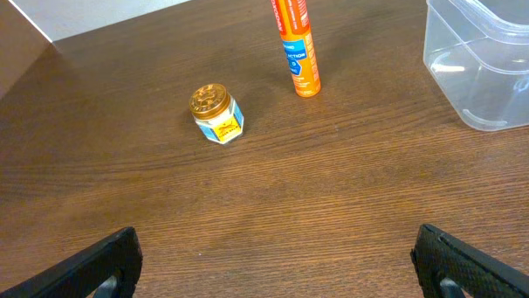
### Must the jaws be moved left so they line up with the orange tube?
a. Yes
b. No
b

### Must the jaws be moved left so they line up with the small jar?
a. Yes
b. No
a

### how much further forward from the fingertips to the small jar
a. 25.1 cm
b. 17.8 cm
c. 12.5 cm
b

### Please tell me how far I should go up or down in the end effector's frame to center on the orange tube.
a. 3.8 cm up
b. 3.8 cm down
a

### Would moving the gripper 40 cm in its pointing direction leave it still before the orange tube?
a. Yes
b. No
b

